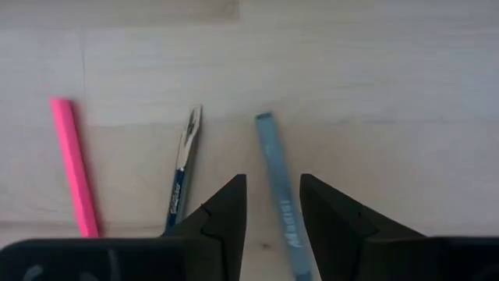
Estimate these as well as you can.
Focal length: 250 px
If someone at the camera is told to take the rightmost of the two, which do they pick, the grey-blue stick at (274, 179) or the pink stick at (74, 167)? the grey-blue stick
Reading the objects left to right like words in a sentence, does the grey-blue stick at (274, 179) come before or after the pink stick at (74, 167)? after
